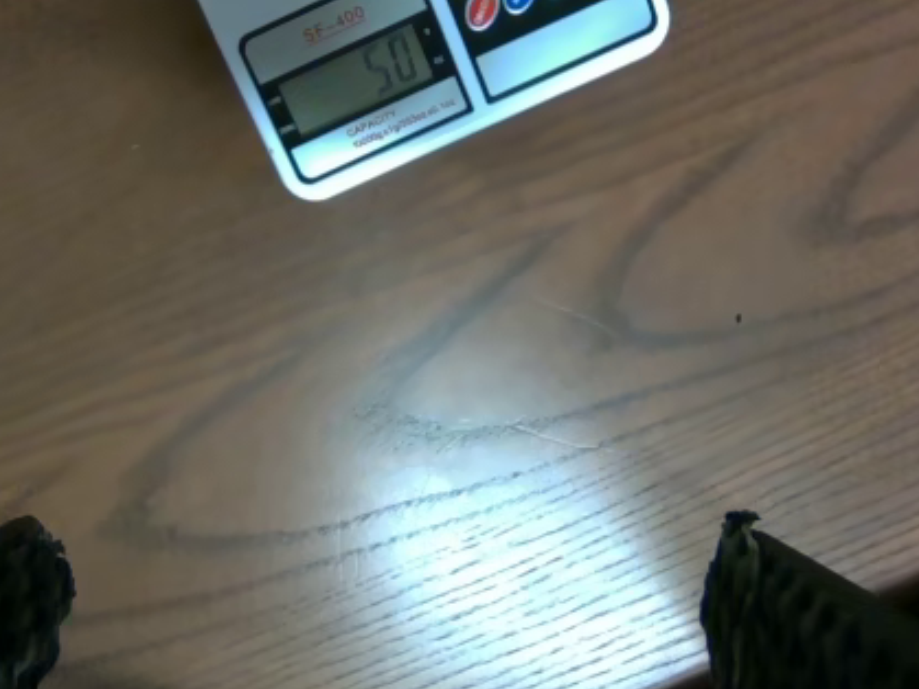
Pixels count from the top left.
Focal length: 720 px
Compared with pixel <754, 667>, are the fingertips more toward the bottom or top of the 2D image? top
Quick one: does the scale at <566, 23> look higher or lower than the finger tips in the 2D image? higher
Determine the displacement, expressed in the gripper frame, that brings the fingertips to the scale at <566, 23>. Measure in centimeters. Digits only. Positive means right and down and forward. [6.2, -5.6, 20.1]
